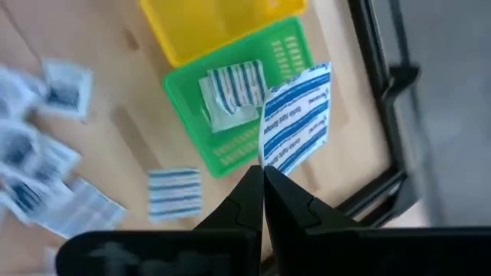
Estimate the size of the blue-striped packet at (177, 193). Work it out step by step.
True span: about 6.1 cm
Endpoints: (149, 196), (201, 191)
Span in pixels = sqrt((201 - 149)^2 + (196 - 191)^2) = 52 px
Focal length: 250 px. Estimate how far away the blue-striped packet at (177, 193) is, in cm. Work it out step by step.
Depth = focal length * true span / span in pixels = 250 * 6.1 / 52 = 29.3 cm
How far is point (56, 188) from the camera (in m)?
0.250
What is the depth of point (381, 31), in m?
0.350
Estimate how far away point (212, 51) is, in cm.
22.6
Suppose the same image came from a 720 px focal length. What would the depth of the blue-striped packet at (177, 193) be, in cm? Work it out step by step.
Depth = focal length * true span / span in pixels = 720 * 6.1 / 52 = 84.5 cm
